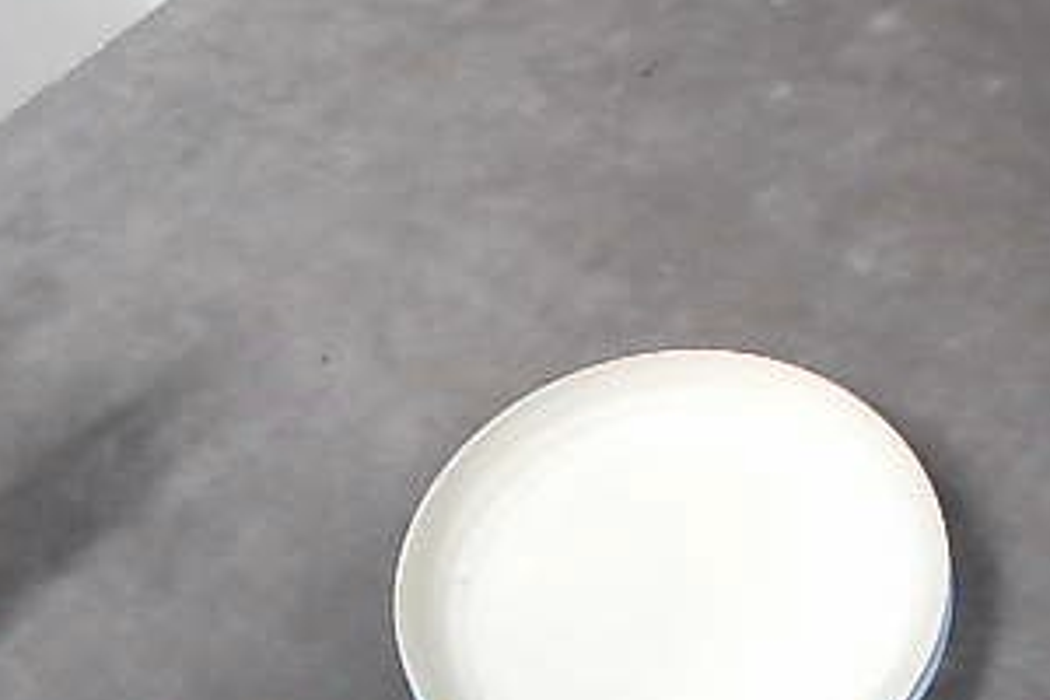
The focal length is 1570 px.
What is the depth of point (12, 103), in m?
1.608
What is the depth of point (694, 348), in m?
0.680
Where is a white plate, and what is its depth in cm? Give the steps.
Location: (677, 575)
Edge pixels: (397, 593), (950, 593)
Size in pixels = 950 − 397 = 553 px
True size ≈ 20.2 cm
Distance = focal length × true size / size in pixels = 1570 × 20.2 / 553 = 57.3 cm
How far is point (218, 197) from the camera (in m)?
0.823
